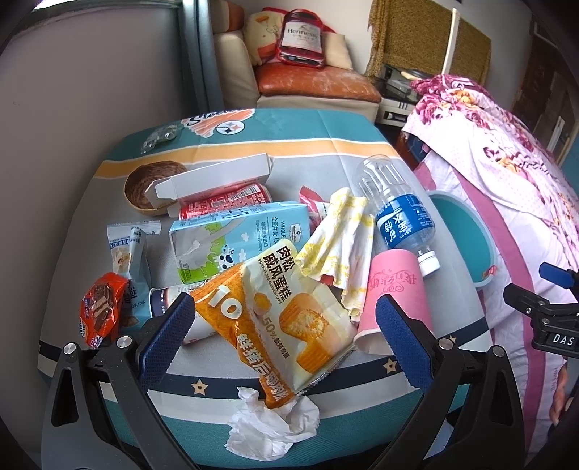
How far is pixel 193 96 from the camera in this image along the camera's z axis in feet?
2.677

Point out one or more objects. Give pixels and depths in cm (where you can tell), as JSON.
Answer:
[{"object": "pink paper cup", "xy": [391, 289]}, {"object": "milk carton", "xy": [239, 239], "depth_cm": 18.1}, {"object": "table", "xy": [326, 152], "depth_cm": 35.6}, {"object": "orange cake bag", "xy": [275, 318], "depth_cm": 15.5}, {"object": "red can", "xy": [224, 203], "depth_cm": 21.4}, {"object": "water bottle", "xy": [398, 213]}]

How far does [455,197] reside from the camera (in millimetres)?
395

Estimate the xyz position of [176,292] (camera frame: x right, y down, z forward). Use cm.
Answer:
(-8.7, 4.6, 16.1)

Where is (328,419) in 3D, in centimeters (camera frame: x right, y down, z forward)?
(4.0, 16.3, 14.3)

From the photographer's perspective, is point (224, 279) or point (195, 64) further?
point (195, 64)

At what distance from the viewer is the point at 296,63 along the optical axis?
37.34 inches

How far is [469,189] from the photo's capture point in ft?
1.487

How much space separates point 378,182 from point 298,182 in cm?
11.6

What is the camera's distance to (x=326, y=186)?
30.7 centimetres

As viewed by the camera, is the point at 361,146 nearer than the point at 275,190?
No

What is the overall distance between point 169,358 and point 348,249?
158 mm

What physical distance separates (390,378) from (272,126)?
44.8cm

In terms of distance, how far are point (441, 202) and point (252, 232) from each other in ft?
1.497

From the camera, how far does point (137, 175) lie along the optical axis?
269 millimetres

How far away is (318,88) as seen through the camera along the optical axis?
878 millimetres

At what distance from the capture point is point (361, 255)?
21.2 centimetres

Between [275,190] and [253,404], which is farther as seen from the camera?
[275,190]
